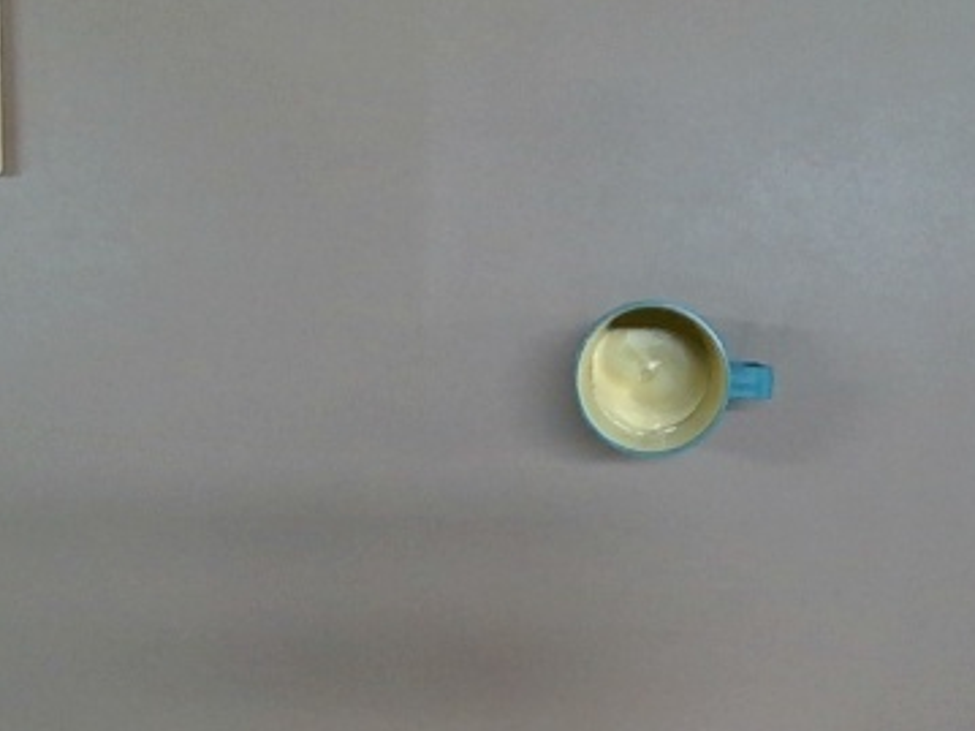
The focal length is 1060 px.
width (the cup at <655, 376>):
0.091 m
